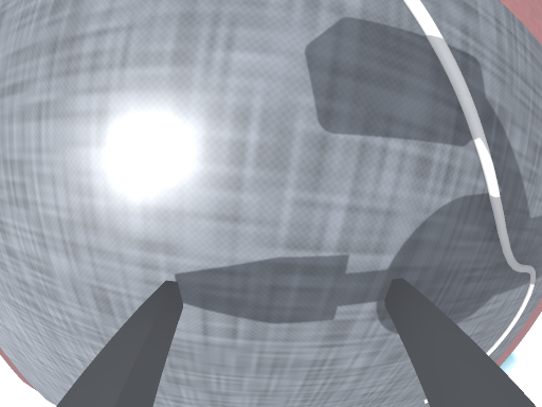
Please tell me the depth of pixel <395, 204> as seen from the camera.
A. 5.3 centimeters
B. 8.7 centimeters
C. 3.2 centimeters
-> B.
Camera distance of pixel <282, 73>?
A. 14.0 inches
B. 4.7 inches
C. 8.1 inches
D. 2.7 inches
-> D.
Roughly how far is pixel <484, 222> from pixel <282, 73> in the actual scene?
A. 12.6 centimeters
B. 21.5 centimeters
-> A.
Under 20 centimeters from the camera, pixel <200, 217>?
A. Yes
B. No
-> A.
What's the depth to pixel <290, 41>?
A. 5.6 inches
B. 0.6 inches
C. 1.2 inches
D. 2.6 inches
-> D.
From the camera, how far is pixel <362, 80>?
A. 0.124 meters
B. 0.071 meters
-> B.
